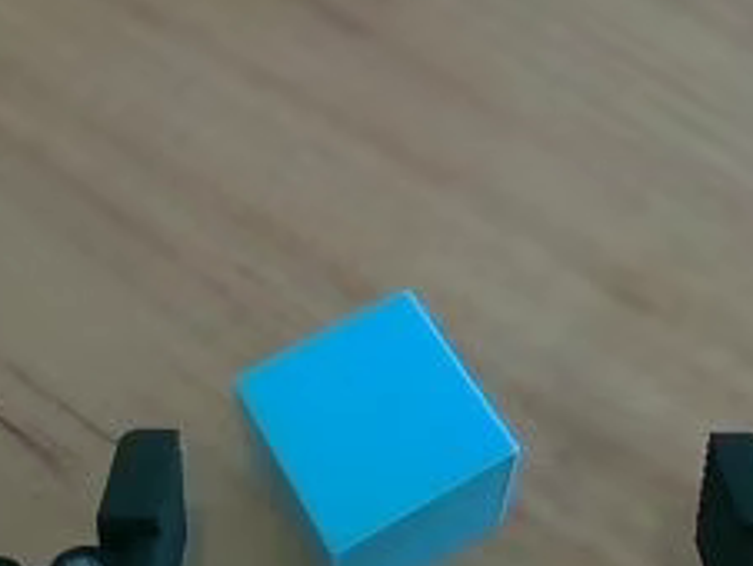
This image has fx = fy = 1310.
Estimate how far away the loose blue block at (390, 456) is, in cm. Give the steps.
Actual size ≈ 3.8 cm
Edges: (323, 331), (442, 554)
Size in pixels = √((442 − 323)² + (554 − 331)²) = 253 px
Distance = focal length × actual size ÷ size in pixels = 1310 × 3.8 ÷ 253 = 19.7 cm
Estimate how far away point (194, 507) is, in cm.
20.7
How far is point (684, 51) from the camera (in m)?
0.260
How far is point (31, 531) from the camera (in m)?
0.205
